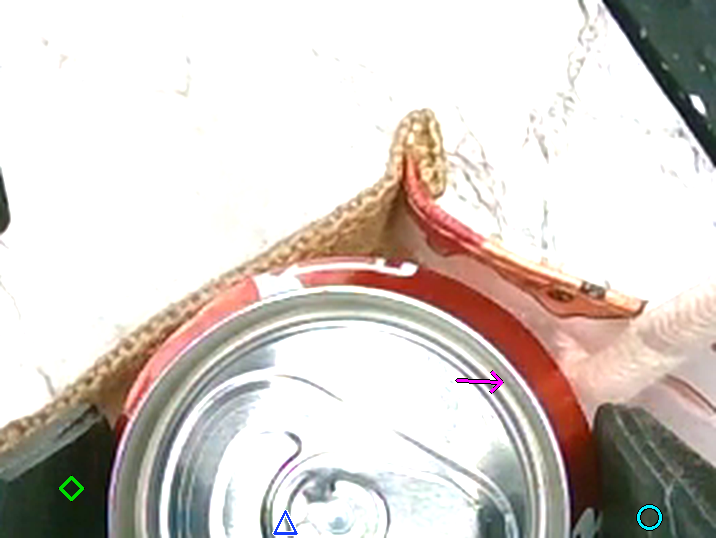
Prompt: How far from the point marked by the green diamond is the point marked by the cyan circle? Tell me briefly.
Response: Roughly 2.5 in in a straight line.

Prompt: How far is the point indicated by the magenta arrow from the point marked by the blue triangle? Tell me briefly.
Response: Estimated: 1.2 in.

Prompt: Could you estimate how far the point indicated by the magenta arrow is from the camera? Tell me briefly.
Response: Around 4.9 in.

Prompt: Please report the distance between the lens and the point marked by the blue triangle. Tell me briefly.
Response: Depth: 4.8 in.

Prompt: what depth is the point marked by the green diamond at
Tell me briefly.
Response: I'd estimate 4.8 in.

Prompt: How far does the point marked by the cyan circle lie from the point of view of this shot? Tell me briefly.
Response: About 4.2 in.

